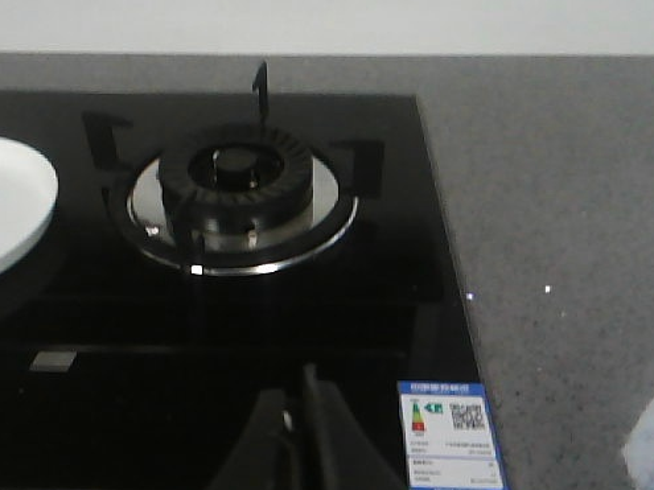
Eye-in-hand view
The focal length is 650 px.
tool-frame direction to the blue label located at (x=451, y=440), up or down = down
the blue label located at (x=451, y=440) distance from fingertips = 9.1 inches
